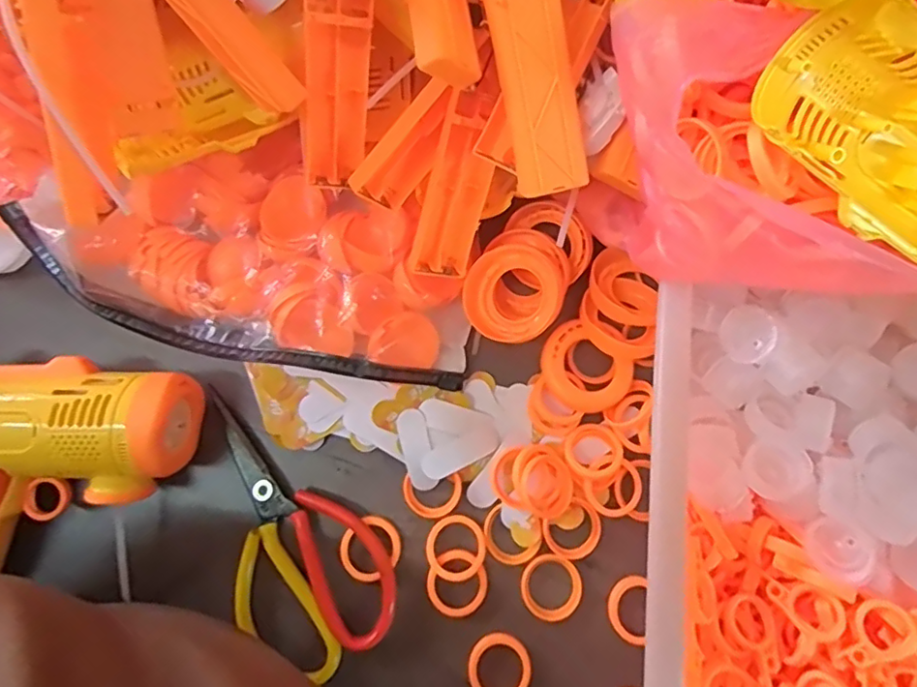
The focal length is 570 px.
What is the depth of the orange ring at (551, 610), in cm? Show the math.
Opposite edges: (551, 553), (551, 623)
Real span: about 4.1 cm
Span in the image = 623 - 553 = 70 px
Distance from the camera = focal length * real span / span in the image = 570 * 4.1 / 70 = 33.4 cm
